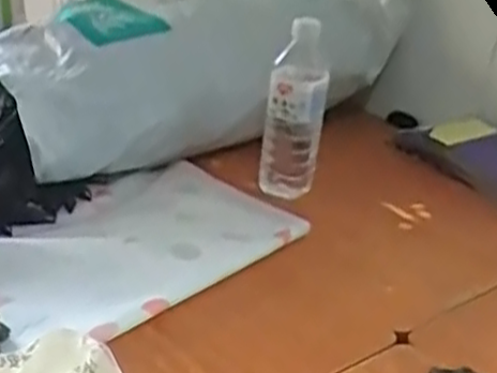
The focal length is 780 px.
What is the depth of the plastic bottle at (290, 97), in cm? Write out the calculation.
Opposite edges: (307, 16), (284, 199)
Real span: about 22.3 cm
Apparent span = sqrt((307 - 284)^2 + (199 - 16)^2) = 184 px
Distance from the camera = focal length * real span / apparent span = 780 * 22.3 / 184 = 94.5 cm
